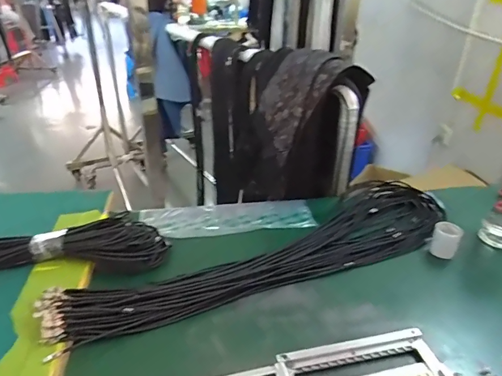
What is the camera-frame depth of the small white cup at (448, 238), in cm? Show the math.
Edges: (452, 223), (438, 258)
Actual span across the line of sight ≈ 6.7 cm
Apparent span = √((452 - 438)² + (258 - 223)²) = 38 px
Focal length ≈ 390 px
Distance from the camera = focal length × actual span / apparent span = 390 × 6.7 / 38 = 68.8 cm
